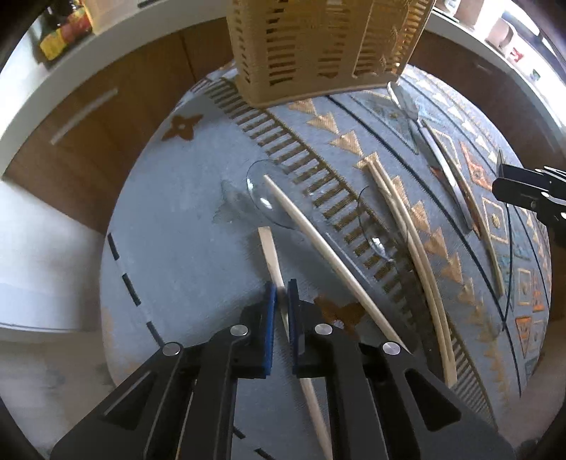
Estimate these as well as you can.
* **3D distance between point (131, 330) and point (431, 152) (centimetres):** 29.6
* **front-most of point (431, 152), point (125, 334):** point (125, 334)
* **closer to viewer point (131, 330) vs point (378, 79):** point (131, 330)
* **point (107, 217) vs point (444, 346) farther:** point (107, 217)
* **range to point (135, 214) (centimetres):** 14.3
